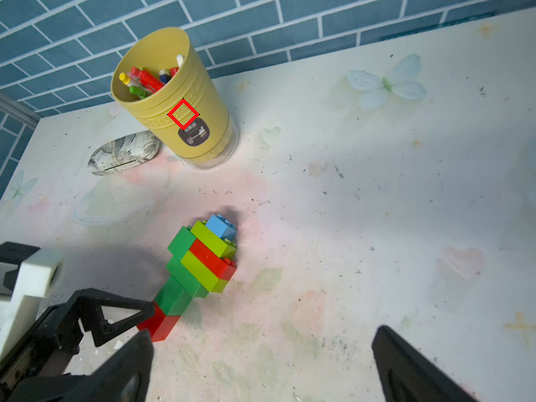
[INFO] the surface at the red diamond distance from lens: 29.4cm.
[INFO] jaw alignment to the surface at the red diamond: 10.0cm to the left and 5.7cm up.
